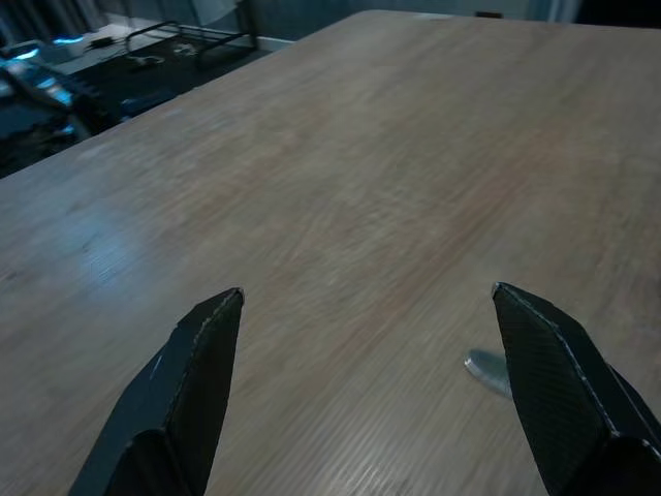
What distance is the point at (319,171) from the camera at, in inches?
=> 14.5 inches.
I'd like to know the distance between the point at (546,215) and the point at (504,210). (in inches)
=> 1.1 inches.
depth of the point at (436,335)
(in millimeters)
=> 227 millimeters.
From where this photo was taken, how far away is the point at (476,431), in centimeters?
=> 18.7 centimeters.
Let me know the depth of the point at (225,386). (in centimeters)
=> 9.4 centimeters.
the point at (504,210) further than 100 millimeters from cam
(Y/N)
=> Y.
